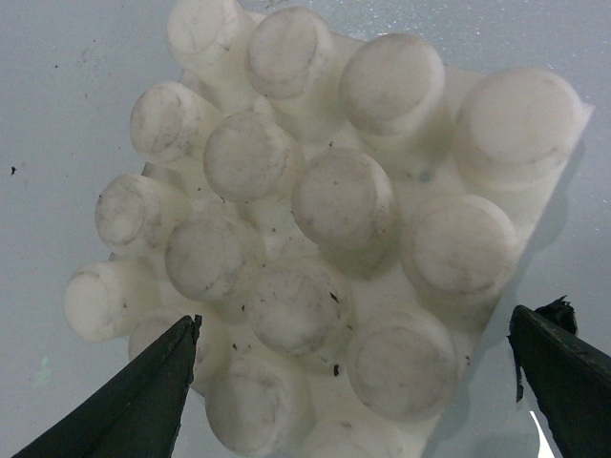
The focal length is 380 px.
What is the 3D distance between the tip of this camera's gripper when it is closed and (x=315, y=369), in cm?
1.8

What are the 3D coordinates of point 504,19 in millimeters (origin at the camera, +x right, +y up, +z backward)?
(61, 66, -115)

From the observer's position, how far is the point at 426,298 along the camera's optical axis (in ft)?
0.323

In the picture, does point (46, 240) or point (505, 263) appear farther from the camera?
point (46, 240)

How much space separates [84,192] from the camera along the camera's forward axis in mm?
172

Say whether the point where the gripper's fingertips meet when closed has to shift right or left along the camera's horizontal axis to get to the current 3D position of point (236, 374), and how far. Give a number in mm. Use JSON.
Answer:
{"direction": "left", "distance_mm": 28}

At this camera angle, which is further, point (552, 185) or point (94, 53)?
point (94, 53)

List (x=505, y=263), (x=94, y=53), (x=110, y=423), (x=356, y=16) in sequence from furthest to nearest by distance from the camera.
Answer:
(x=94, y=53)
(x=356, y=16)
(x=505, y=263)
(x=110, y=423)

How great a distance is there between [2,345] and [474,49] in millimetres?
243

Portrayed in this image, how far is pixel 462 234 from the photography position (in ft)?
0.293

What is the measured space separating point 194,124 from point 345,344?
0.265 ft

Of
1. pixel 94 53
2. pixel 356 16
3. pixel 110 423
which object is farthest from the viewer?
pixel 94 53

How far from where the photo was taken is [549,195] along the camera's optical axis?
9.4 cm

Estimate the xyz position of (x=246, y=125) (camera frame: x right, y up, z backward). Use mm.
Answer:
(-17, 32, -111)

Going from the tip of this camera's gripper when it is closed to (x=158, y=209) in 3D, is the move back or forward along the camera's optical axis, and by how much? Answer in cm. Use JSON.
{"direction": "forward", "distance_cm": 2.2}

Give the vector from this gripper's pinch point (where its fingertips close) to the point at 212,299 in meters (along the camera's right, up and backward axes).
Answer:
(-0.035, 0.003, -0.011)

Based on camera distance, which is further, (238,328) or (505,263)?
(238,328)

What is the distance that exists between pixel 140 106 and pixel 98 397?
0.093 meters

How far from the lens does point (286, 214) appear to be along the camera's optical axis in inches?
4.48

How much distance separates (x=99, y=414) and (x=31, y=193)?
16.2 centimetres

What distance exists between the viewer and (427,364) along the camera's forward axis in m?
0.090

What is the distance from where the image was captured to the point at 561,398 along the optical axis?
0.268ft

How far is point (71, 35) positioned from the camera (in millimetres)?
179

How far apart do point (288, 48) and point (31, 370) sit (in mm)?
187

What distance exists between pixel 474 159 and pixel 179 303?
96 mm

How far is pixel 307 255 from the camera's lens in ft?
0.364

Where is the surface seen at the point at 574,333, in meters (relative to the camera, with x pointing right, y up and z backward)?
(0.074, -0.028, -0.104)
